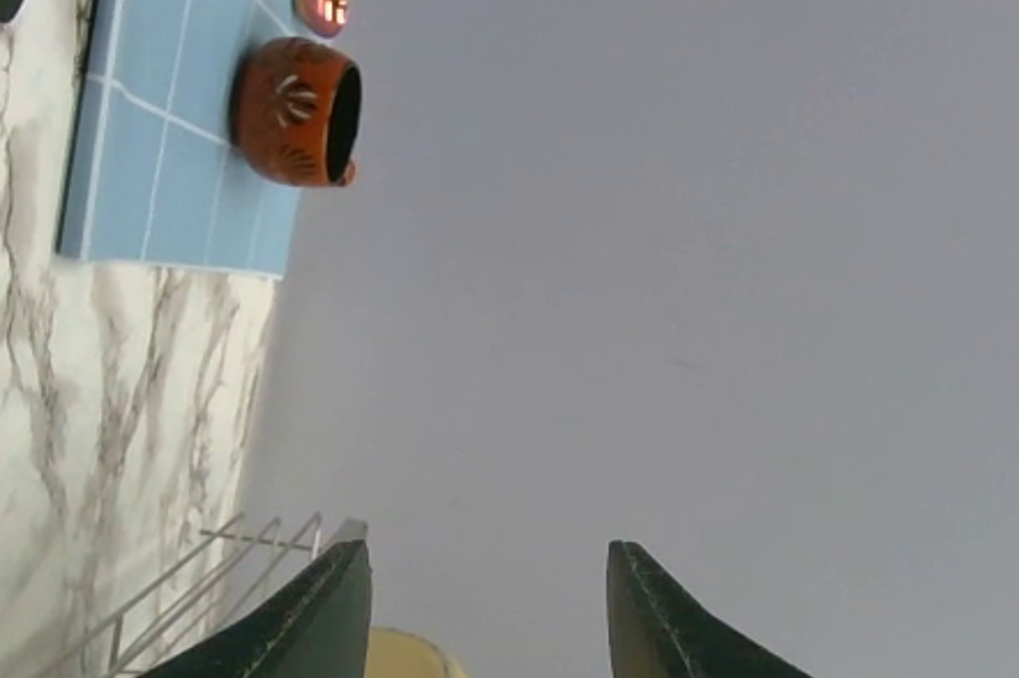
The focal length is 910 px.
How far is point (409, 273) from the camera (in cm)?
69.9
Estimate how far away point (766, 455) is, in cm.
69.7
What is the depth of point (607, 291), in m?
0.689
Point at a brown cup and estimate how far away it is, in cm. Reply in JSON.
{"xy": [298, 93], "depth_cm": 49.2}
